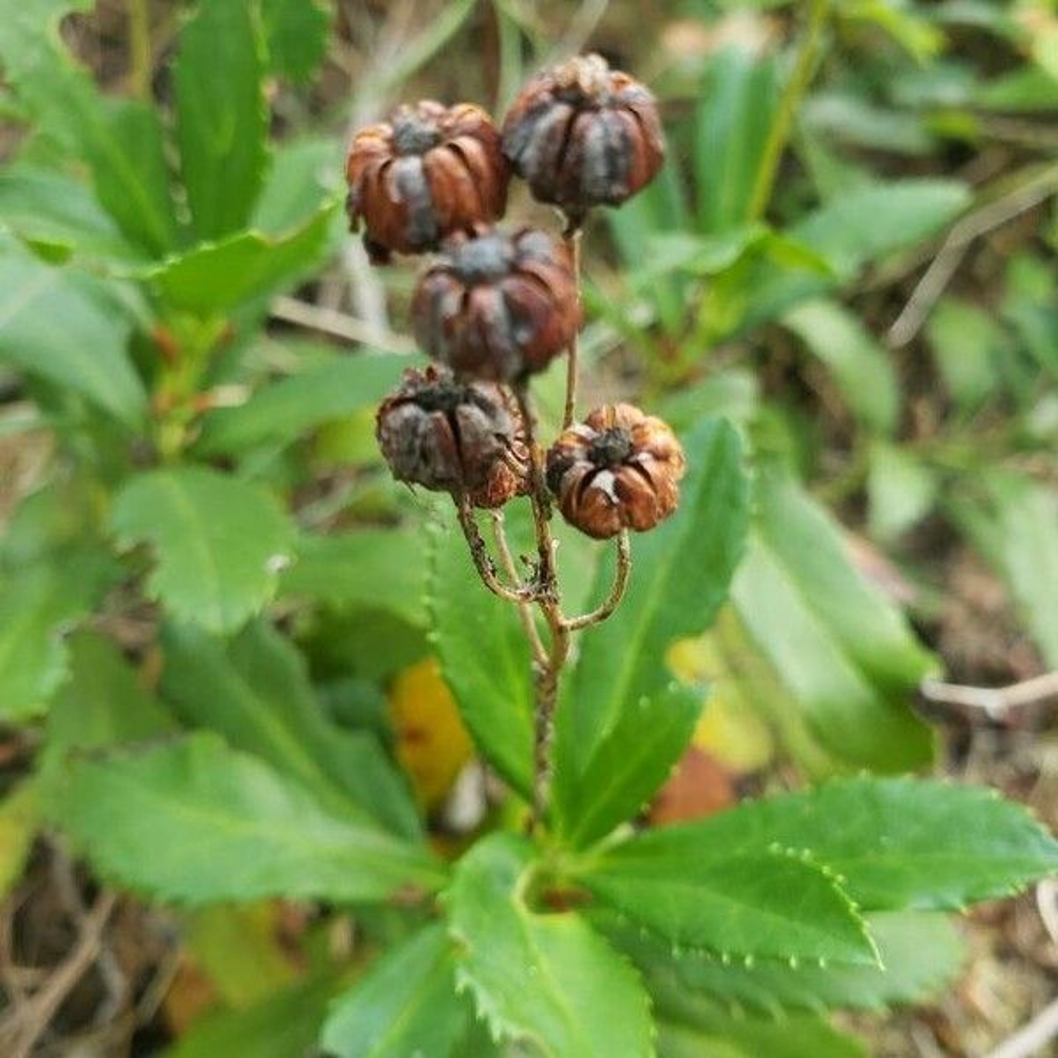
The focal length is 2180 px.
(1) What depth would a depth sensor at the camera report for the green leaf at (224, 831)?
[1] 0.531 m [2] 0.134 m [3] 0.267 m
Solution: [2]
(2) depth from camera for the brown seed capsule at (498, 304)
[1] 0.127 m [2] 0.089 m
Solution: [2]
(3) Depth of the thin twig at (575, 339) from the viewer?
[1] 0.202 m [2] 0.098 m
Solution: [2]
(4) distance camera the cluster of seed pods at (512, 291)
[1] 0.089 m [2] 0.063 m
Solution: [1]
(5) Find the distance between the yellow leaf at (427, 730) and point (402, 856).
[1] 0.013 m [2] 0.027 m [3] 0.006 m
Solution: [2]
(6) Need to know how much deeper the yellow leaf at (427, 730) is than the seed capsule at (584, 136).
[1] 0.015 m [2] 0.066 m [3] 0.007 m [4] 0.031 m
Solution: [2]
